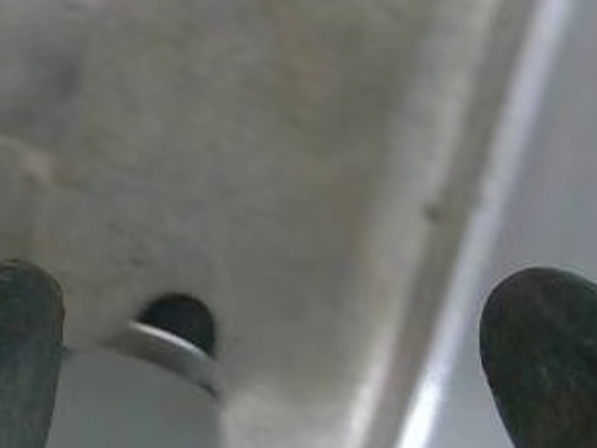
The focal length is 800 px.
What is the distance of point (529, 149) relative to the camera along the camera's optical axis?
1.702 feet

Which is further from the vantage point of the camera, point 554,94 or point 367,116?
point 367,116

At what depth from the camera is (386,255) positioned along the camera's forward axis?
63.2cm

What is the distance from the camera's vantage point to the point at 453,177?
1.994 ft

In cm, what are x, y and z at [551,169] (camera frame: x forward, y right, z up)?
(48.6, 14.7, 3.2)

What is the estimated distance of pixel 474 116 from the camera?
1.927 feet

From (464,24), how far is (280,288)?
0.247 meters

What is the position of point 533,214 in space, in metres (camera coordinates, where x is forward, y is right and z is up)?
(0.494, 0.140, 0.006)

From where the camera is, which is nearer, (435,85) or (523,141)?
(523,141)

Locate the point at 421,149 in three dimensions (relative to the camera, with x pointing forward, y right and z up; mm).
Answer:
(630, 94, 58)

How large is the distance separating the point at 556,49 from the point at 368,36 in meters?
0.154

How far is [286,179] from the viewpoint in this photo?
621mm

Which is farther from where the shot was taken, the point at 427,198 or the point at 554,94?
the point at 427,198

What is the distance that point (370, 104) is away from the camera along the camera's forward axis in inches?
24.58

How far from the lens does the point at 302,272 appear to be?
0.627 metres

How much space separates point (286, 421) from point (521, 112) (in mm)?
299

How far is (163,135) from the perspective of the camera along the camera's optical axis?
0.607m

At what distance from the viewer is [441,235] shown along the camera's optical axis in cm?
58.5

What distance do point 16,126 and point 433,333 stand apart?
0.350 m

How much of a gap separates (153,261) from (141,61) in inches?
6.12

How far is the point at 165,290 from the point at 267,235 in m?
0.092
